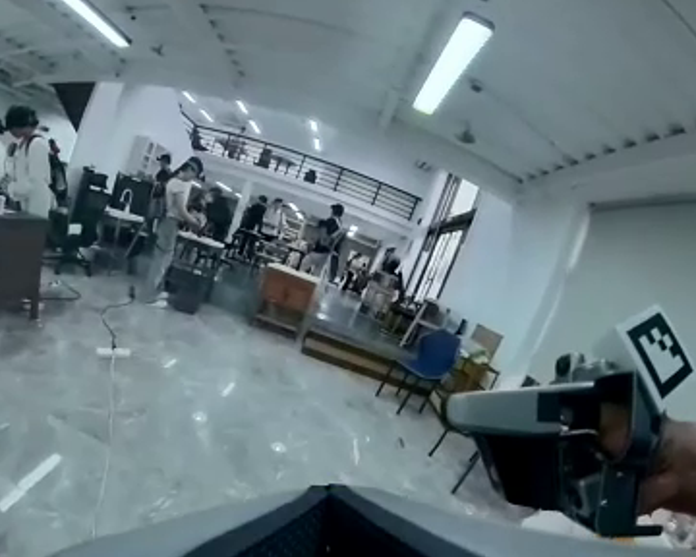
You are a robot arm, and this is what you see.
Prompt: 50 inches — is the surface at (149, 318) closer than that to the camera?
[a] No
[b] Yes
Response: [a]

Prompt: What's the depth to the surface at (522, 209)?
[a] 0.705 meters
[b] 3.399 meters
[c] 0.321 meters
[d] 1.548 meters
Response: [b]

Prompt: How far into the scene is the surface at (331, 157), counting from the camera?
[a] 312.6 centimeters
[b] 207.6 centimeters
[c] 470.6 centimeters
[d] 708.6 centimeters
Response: [c]

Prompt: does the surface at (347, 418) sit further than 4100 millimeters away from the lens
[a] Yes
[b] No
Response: [b]

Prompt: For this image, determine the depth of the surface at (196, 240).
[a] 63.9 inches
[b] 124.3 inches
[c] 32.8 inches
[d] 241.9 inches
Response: [b]

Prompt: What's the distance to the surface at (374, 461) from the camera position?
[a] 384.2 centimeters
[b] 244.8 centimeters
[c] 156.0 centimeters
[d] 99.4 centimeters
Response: [c]

